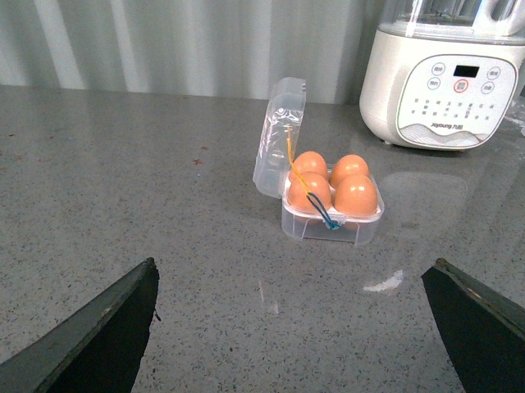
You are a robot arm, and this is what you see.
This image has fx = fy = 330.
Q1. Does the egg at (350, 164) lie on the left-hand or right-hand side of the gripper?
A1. Right

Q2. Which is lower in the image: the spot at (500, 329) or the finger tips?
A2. The spot at (500, 329)

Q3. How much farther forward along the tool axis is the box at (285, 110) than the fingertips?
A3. 20.8cm

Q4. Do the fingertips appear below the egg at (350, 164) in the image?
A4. Yes

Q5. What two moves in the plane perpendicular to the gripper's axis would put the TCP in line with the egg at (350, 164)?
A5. 8.4cm to the right, 6.8cm down

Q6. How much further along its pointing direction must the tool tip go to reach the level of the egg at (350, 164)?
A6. 23.7cm

